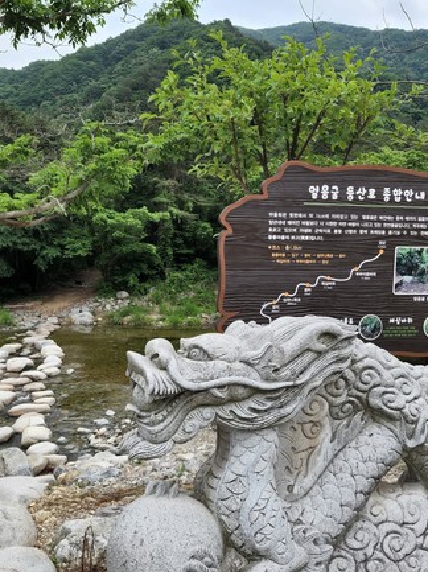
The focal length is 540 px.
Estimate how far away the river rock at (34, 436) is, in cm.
641.8
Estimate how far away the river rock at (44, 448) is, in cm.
597.3
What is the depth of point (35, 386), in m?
8.547
